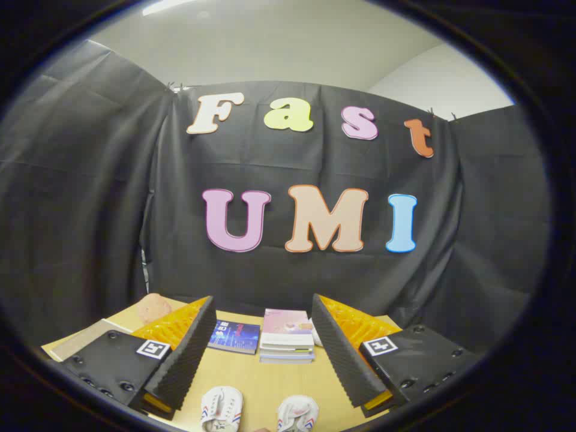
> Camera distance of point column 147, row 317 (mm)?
Maybe 438mm.
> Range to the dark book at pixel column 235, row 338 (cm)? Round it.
Around 49cm.
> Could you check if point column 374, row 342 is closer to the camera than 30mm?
No
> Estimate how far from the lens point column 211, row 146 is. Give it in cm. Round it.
85cm or so.
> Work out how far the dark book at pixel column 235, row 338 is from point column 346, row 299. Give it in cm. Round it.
My estimate is 56cm.
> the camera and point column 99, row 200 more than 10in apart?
Yes
